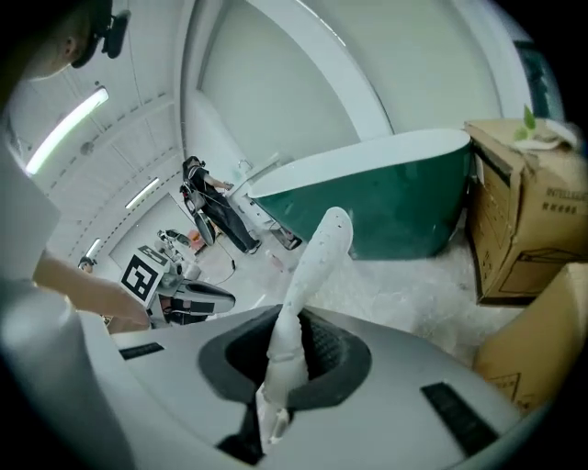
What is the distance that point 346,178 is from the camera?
1.426ft

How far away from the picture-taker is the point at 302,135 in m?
1.126

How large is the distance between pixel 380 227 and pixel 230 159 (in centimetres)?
217.5

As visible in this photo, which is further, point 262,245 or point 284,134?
point 262,245

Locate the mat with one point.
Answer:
(312, 262)

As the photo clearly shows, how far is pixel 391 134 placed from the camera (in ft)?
2.157

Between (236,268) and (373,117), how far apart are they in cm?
199.4

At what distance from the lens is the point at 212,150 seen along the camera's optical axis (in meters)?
1.936

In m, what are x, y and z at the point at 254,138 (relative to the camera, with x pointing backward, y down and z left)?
(-1.463, -1.194, 0.482)

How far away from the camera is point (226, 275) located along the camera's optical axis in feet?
5.564

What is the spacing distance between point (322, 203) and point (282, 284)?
0.706 meters

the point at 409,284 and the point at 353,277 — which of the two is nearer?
the point at 409,284

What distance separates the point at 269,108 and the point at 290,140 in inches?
15.53

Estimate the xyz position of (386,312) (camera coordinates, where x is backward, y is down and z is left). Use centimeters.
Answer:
(-49.2, 33.7, -40.4)

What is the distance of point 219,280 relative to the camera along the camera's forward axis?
1.721m

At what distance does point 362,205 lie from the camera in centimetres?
48.3

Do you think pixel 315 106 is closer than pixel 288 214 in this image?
No

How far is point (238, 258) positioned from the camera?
6.315 feet
